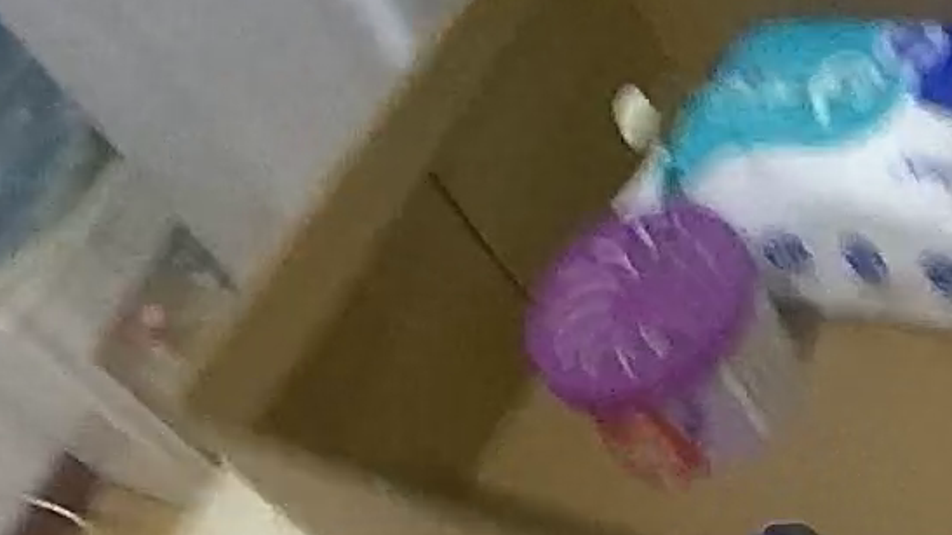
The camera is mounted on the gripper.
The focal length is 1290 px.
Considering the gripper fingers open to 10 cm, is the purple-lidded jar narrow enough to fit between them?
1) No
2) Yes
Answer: 2) Yes
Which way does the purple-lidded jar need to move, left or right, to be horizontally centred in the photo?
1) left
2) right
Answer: 1) left
